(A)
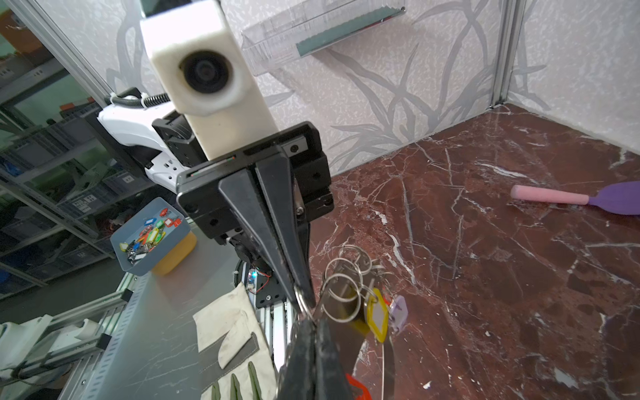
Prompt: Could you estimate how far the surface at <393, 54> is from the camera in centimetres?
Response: 61.5 cm

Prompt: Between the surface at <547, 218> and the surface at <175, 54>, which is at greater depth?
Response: the surface at <547, 218>

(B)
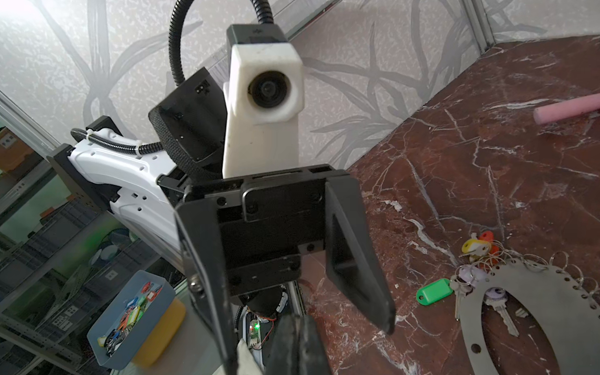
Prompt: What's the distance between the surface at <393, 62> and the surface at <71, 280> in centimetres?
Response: 286.2 cm

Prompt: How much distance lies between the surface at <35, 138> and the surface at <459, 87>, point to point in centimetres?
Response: 100.2 cm

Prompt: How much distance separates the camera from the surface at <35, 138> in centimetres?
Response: 61.3 cm

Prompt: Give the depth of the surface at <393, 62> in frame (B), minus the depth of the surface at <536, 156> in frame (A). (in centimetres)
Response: 23.6 cm

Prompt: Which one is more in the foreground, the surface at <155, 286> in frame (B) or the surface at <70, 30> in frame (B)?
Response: the surface at <70, 30> in frame (B)

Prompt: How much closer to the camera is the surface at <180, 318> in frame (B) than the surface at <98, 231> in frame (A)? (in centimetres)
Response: 162.4 cm

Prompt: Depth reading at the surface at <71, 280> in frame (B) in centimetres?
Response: 229.6 cm

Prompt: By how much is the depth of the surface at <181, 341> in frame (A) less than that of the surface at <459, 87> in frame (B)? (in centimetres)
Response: 15.9 cm

